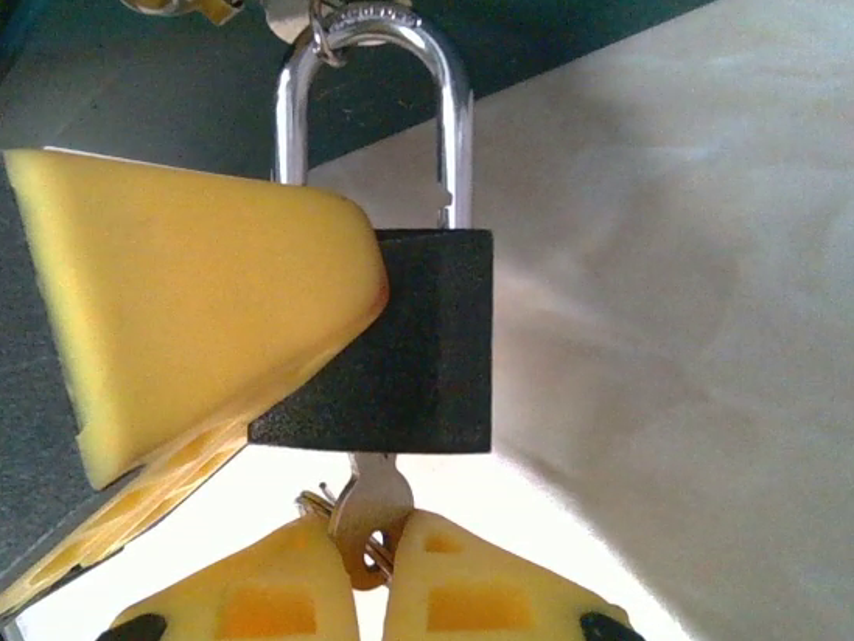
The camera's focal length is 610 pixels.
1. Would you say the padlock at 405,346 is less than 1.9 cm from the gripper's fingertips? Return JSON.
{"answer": false}
